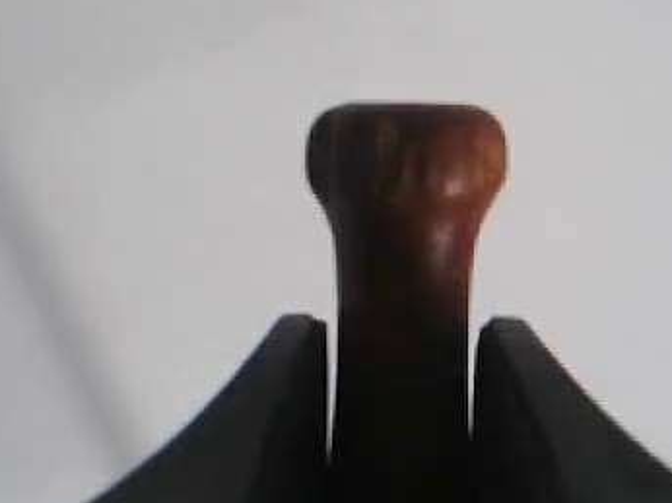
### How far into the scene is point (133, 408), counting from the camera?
roughly 12 inches

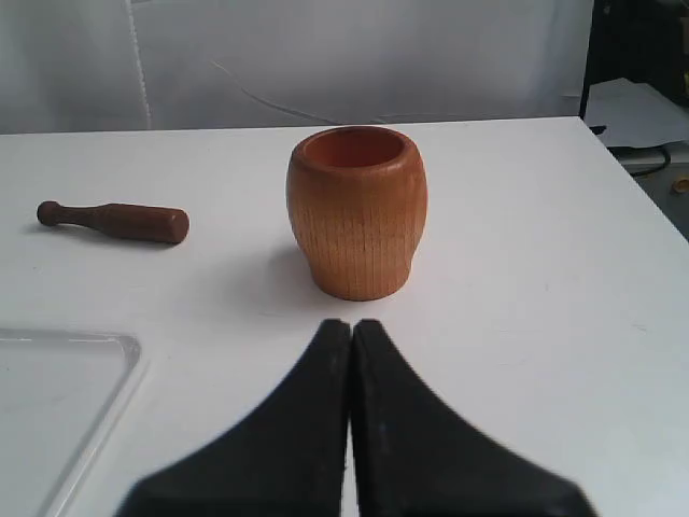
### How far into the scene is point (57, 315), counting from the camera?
roughly 16 inches

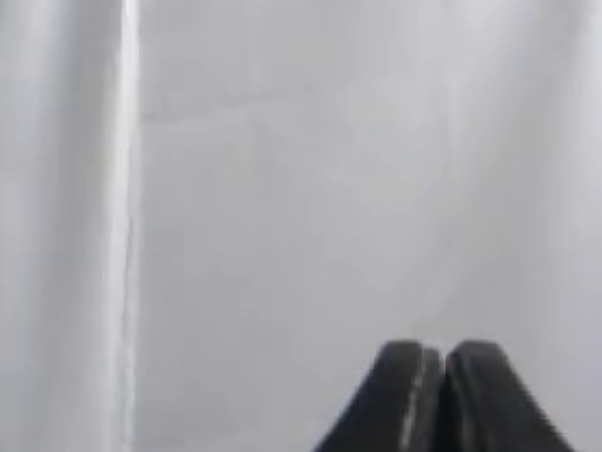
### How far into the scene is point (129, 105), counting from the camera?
roughly 37 inches

